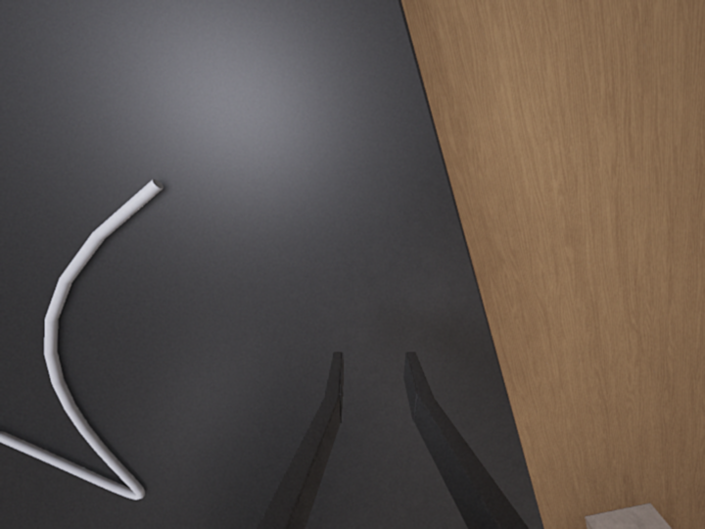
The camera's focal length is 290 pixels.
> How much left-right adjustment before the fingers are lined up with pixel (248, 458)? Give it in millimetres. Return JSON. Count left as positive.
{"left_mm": 107}
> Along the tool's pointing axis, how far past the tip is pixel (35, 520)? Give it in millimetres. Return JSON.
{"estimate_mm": 66}
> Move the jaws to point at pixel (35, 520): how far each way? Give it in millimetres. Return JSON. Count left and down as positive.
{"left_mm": 347, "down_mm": 268}
